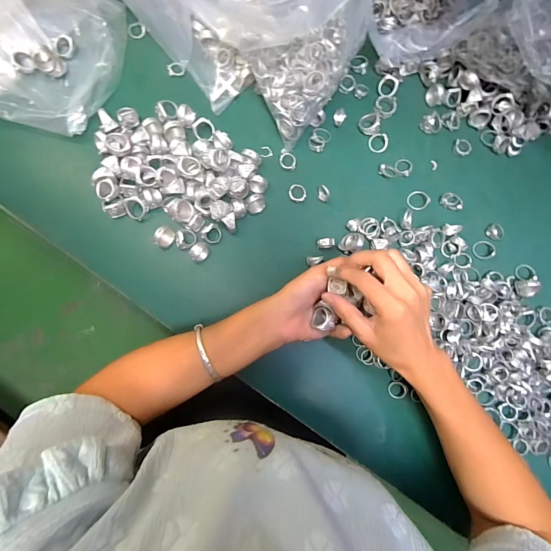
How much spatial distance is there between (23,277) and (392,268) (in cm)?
123.4

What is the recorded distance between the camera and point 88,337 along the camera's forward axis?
1089mm

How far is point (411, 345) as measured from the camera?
29.8 cm

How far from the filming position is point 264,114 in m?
0.454

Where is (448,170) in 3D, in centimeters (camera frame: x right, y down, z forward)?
(24.1, -14.6, 46.1)

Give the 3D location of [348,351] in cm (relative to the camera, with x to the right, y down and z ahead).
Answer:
(9.3, 9.7, 41.9)

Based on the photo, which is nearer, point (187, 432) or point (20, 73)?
point (187, 432)

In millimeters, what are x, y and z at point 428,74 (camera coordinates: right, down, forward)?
(215, -282, 463)

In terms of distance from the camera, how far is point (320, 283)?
329 millimetres

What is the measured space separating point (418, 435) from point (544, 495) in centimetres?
12.2

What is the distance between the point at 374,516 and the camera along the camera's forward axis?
0.251m

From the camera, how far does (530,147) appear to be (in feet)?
1.544

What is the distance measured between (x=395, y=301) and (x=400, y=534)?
0.175 metres

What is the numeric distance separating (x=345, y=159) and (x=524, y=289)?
0.960 ft

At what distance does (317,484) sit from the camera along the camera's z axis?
256 mm

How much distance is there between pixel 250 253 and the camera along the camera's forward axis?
43.2cm

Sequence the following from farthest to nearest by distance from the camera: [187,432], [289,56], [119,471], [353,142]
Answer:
1. [353,142]
2. [289,56]
3. [187,432]
4. [119,471]

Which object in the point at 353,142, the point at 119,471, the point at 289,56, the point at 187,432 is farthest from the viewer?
the point at 353,142

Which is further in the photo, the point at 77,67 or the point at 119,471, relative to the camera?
the point at 77,67

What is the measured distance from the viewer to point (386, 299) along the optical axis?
283 millimetres

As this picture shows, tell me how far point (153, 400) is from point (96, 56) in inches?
17.39

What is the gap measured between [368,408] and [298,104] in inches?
15.11
